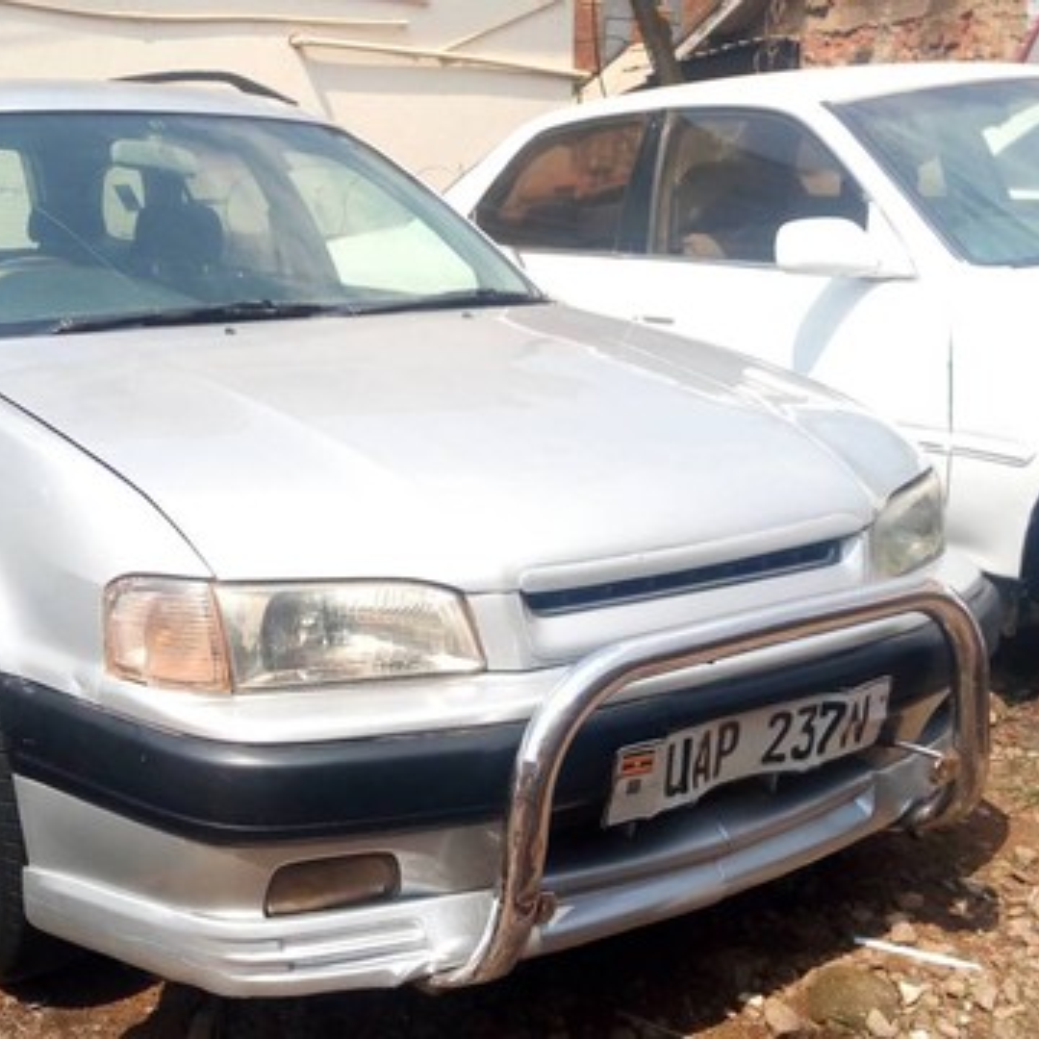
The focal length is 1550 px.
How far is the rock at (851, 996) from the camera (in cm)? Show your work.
Edge pixels: (800, 996), (900, 996)
Real size ≈ 17.9 cm
Size in pixels = 900 - 800 = 100 px
Depth = focal length * real size / size in pixels = 1550 * 17.9 / 100 = 277.4 cm
